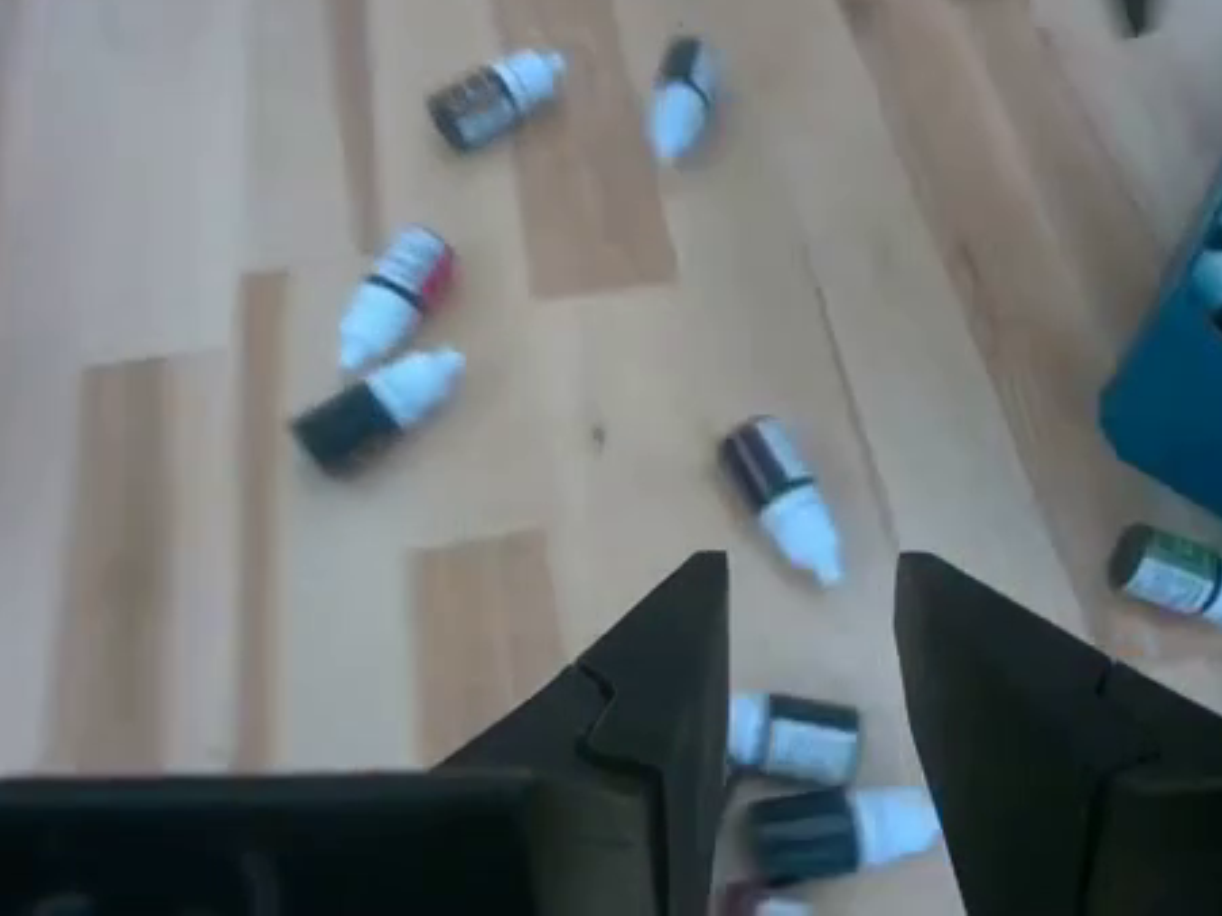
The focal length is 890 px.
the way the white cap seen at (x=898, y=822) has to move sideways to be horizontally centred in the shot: left.
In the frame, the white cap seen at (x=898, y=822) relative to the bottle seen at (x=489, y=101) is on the right.
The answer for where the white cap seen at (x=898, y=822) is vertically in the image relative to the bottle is down.
